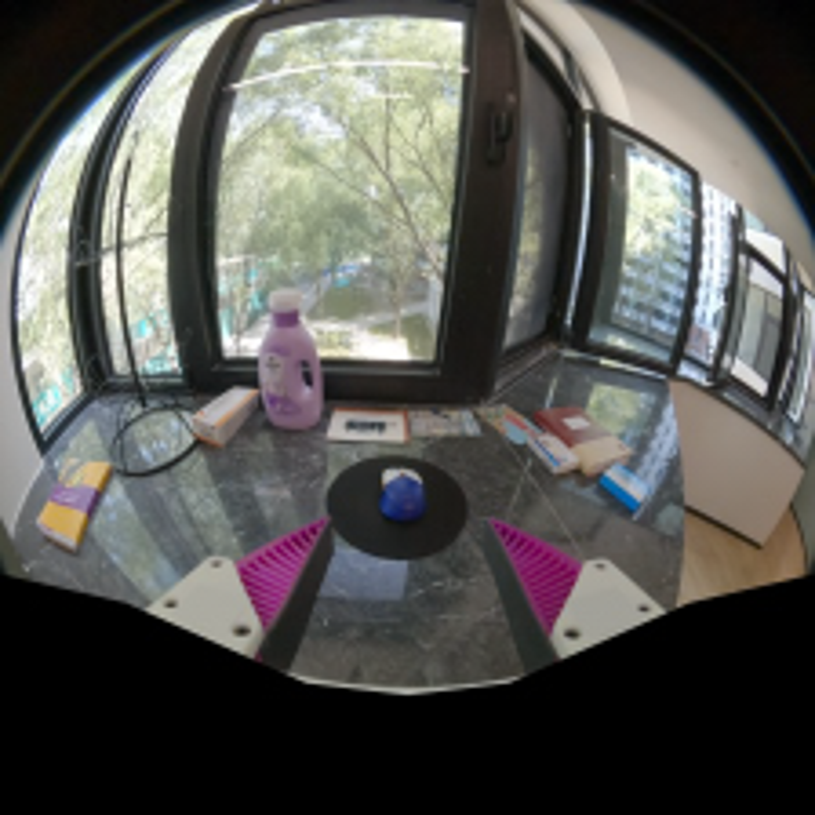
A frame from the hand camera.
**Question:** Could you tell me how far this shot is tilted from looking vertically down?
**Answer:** Around 60 degrees.

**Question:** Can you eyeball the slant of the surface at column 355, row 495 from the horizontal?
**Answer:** Around 1 degree.

